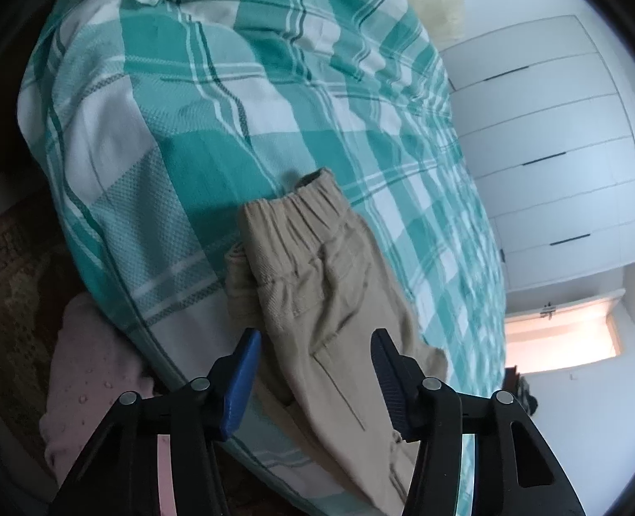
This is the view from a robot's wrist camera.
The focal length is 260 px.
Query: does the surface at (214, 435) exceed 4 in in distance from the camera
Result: no
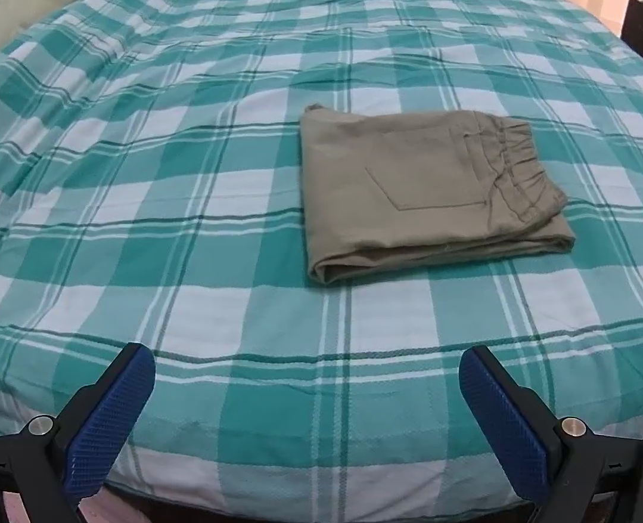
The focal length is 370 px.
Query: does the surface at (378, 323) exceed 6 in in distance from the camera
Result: yes
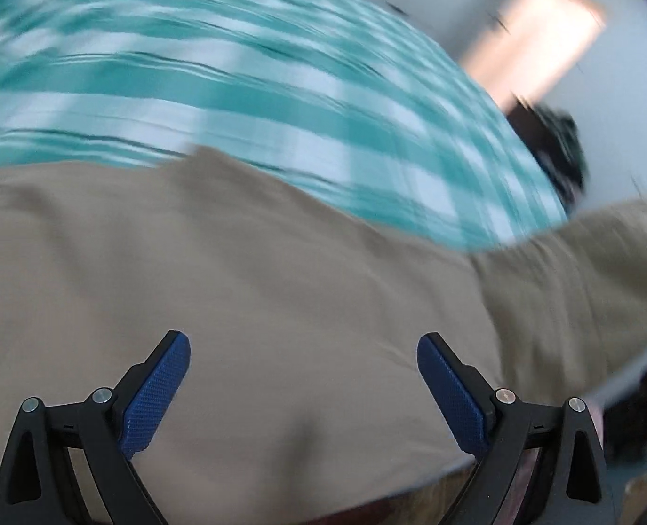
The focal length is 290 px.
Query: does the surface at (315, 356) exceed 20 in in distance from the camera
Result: no
